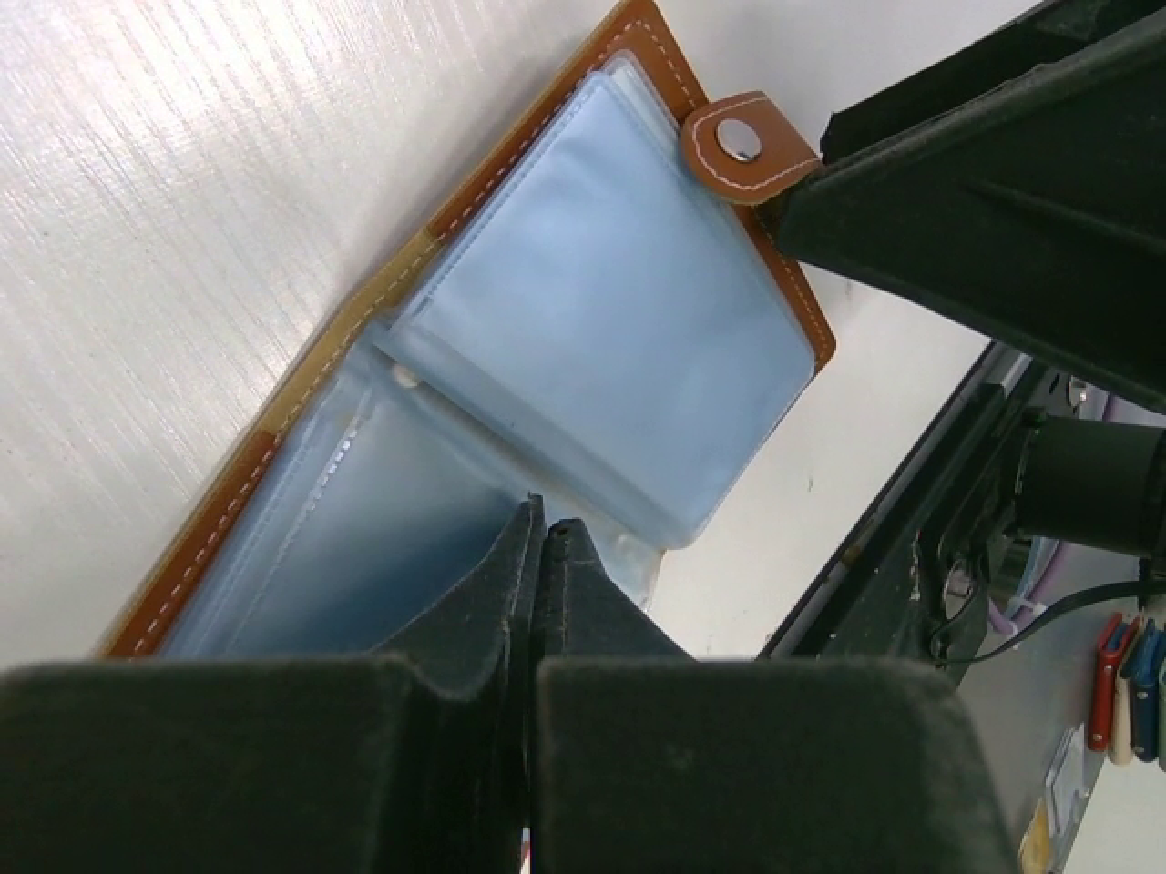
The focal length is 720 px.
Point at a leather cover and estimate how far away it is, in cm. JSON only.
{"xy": [1112, 656], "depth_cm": 61.3}
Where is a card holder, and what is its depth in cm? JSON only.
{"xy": [593, 335], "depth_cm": 13.9}
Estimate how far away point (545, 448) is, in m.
0.141
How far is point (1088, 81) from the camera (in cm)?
11.0
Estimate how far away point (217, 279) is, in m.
0.108
